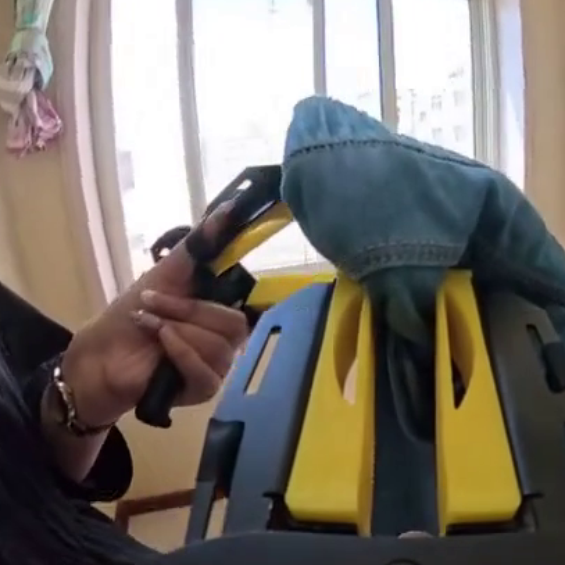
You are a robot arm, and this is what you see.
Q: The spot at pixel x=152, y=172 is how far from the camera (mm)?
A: around 1608 mm
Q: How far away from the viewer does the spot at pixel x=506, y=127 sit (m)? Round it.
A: around 1.67 m
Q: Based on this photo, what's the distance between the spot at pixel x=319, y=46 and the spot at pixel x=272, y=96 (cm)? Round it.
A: around 31 cm
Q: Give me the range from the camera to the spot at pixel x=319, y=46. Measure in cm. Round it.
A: around 155 cm
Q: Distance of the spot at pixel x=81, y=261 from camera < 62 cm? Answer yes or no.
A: no
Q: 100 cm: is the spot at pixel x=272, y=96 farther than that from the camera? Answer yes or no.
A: yes
